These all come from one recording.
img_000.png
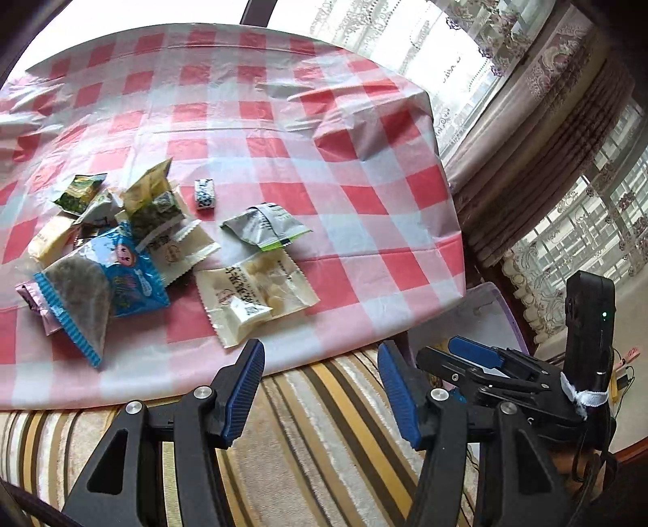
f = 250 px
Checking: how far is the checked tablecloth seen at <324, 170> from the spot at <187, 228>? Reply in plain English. Roughly 22.8 cm in a straight line.
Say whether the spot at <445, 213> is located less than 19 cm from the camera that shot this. No.
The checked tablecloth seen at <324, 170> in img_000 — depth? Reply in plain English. Depth: 32.9 cm.
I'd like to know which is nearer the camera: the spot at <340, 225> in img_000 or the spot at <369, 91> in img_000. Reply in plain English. The nearer one is the spot at <340, 225> in img_000.
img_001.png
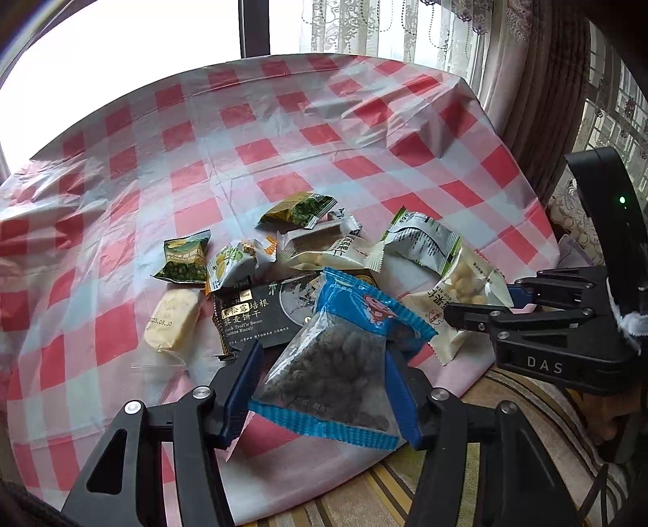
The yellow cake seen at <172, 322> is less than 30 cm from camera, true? Yes.
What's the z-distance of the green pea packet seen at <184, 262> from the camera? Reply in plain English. I'd estimate 19.2 cm.
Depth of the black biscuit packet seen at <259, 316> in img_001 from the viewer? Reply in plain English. The camera is 17.0 cm from the black biscuit packet seen at <259, 316> in img_001.
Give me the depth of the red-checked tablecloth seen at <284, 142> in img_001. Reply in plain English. I'd say 35.5 cm.
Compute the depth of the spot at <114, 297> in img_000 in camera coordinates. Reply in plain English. That's 12.8 cm.
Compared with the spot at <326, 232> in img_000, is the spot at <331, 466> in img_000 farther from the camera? No.
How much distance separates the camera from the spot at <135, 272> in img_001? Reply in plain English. Close to 20.9 cm.
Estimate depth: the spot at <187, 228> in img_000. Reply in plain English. The depth is 16.2 cm.
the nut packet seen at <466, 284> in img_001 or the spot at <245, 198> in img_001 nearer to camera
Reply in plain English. The nut packet seen at <466, 284> in img_001.
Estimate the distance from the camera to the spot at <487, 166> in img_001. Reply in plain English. Somewhere near 30.6 cm.
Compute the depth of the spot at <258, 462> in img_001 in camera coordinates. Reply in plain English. It's roughly 12.2 cm from the lens.
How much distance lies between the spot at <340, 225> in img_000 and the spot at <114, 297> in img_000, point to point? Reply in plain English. Estimated: 23.5 cm.
